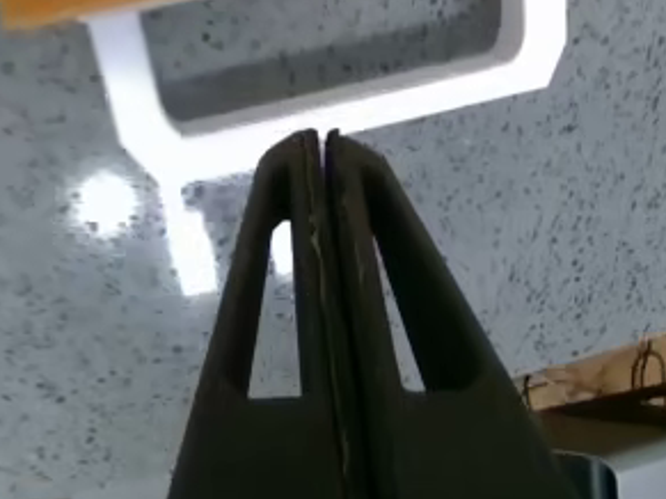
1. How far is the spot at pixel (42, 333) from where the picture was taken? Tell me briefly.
The z-distance from the camera to the spot at pixel (42, 333) is 265 millimetres.
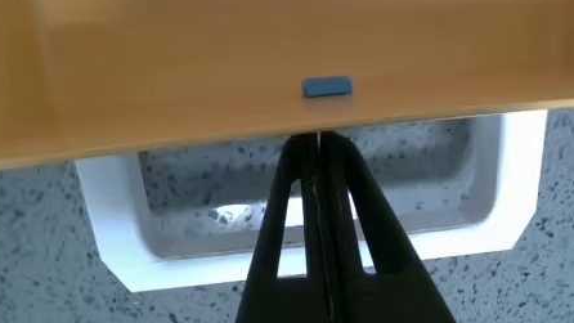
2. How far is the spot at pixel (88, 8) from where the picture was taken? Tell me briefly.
The z-distance from the camera to the spot at pixel (88, 8) is 147 millimetres.
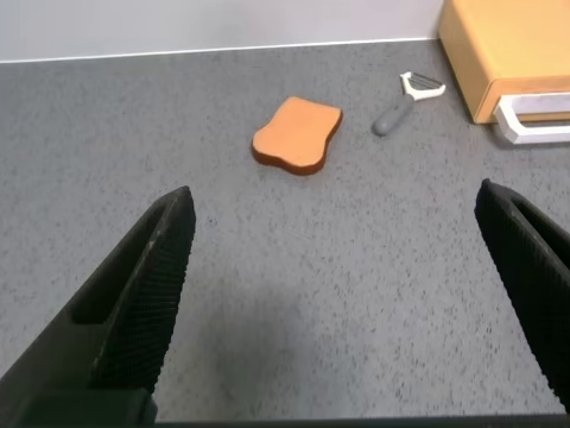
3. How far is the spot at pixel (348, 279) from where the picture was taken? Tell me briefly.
The z-distance from the camera to the spot at pixel (348, 279) is 403 millimetres.
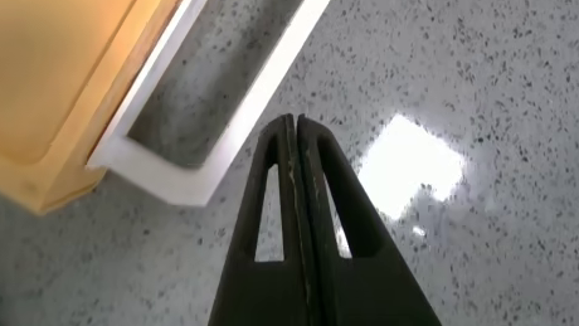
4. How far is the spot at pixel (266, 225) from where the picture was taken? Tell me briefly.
The z-distance from the camera to the spot at pixel (266, 225) is 241 millimetres.
